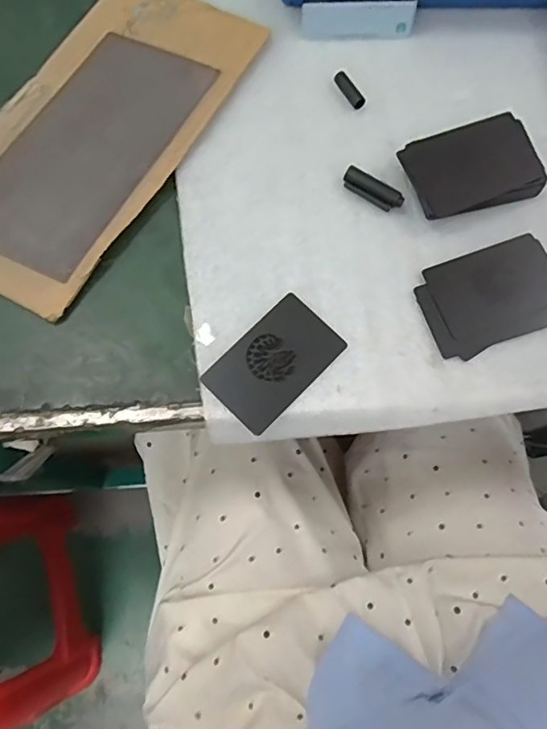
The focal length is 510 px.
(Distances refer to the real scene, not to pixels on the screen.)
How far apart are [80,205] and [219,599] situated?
32.5cm

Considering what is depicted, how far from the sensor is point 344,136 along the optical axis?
15.03 inches

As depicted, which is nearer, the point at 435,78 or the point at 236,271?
the point at 236,271

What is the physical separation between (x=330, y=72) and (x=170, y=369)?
0.857ft

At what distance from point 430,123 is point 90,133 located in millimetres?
251

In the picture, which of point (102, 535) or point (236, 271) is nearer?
point (236, 271)

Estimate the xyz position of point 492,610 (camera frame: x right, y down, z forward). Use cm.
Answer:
(16.6, 18.6, 38.8)

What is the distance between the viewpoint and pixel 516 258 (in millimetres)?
354

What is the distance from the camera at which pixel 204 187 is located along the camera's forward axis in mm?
367

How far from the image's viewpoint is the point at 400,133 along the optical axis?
0.384 meters

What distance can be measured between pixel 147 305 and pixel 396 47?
28.1cm

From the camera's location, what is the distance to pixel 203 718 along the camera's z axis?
1.241 ft

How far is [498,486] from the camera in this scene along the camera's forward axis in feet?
1.555

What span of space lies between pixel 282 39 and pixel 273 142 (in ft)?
0.308

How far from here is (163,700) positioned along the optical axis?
1.298ft

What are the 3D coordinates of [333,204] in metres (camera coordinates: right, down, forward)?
(0.043, -0.113, 0.365)

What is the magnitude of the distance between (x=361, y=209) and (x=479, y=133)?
0.102 m

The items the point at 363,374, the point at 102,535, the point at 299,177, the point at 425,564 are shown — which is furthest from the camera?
the point at 102,535

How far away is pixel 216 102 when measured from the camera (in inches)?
15.06

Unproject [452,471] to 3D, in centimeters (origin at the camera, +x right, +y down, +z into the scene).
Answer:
(16.6, 9.9, 47.8)

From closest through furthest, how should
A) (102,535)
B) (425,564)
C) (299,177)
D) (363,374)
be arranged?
(363,374)
(299,177)
(425,564)
(102,535)

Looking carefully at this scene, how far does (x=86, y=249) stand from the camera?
34.8 cm
